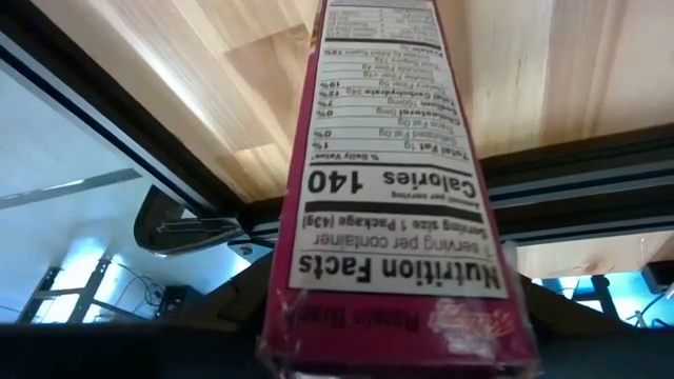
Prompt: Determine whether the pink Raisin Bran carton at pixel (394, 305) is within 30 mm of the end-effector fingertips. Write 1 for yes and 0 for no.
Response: 0

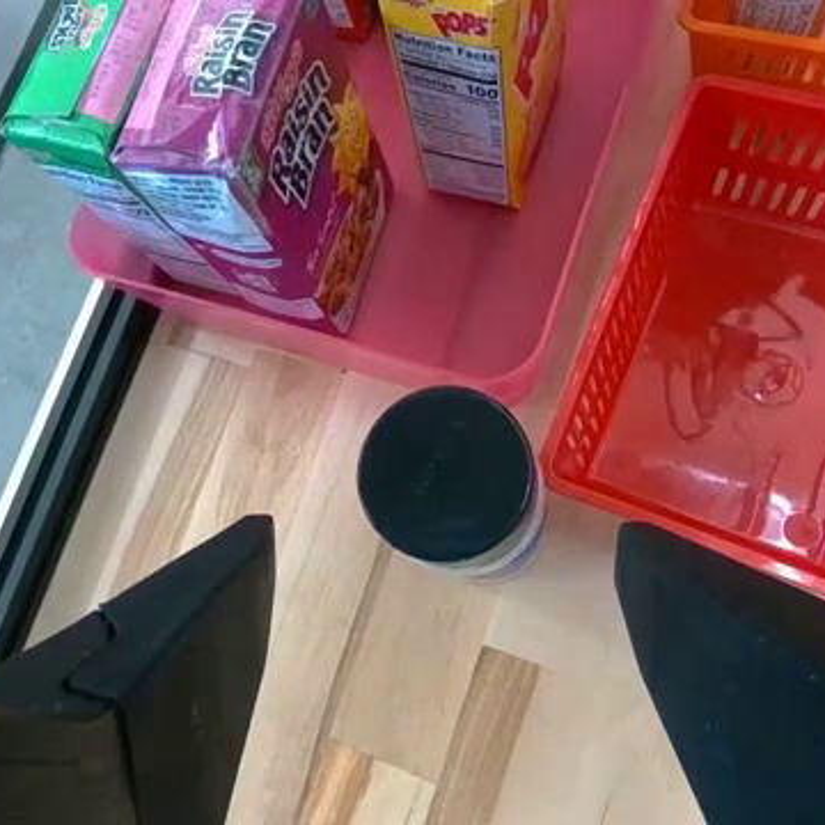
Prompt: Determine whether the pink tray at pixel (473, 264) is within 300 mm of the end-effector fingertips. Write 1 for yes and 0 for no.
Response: 1

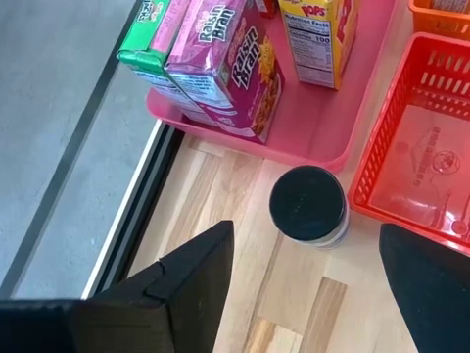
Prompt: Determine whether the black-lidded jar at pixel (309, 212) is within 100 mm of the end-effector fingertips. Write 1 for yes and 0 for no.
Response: 1

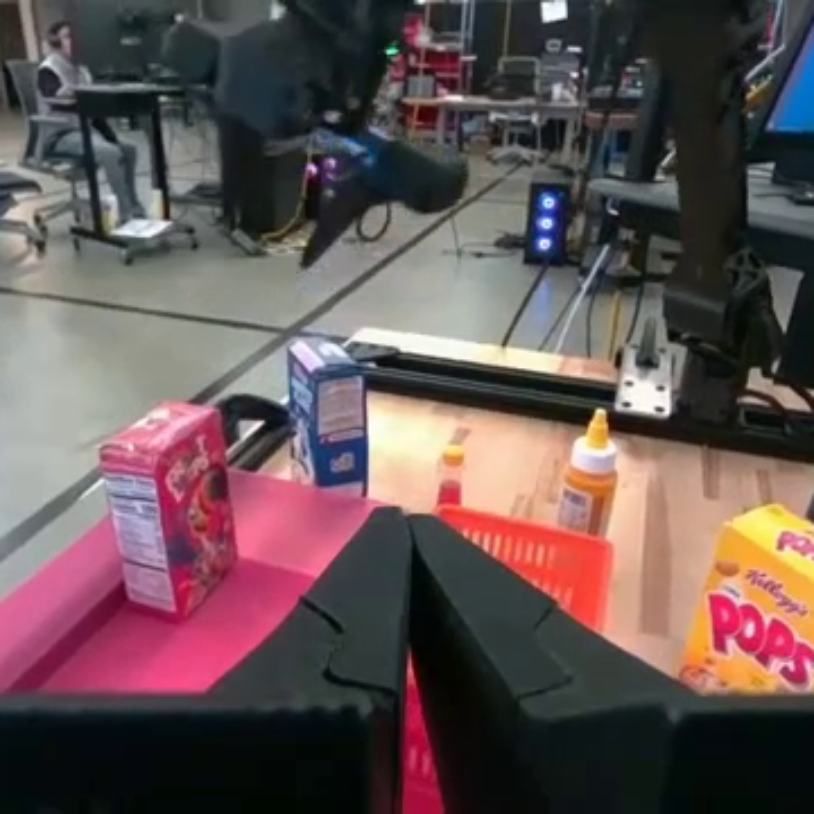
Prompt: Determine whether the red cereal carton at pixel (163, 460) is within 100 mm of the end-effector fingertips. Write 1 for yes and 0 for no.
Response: 0

